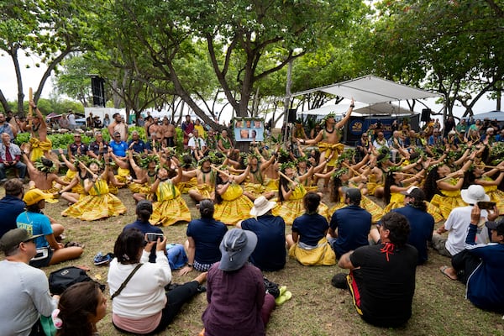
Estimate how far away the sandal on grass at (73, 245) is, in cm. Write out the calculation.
Edges: (64, 244), (84, 246)
Actual size: about 32.6 cm
Apparent size = sqrt((84 - 64)^2 + (246 - 244)^2) = 20 px
Focal length: about 320 px
Distance = focal length * actual size / apparent size = 320 * 32.6 / 20 = 521.6 cm
